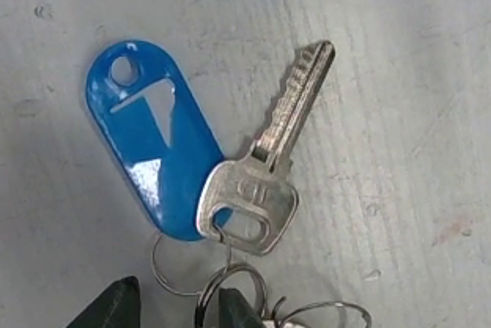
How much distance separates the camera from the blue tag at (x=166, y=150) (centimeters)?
15 cm.
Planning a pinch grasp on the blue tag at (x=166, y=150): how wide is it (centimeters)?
2 cm.
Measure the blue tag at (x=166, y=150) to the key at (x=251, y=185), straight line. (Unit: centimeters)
2 cm.
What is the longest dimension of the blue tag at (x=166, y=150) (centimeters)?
4 cm.
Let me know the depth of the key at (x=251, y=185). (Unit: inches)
6 in.
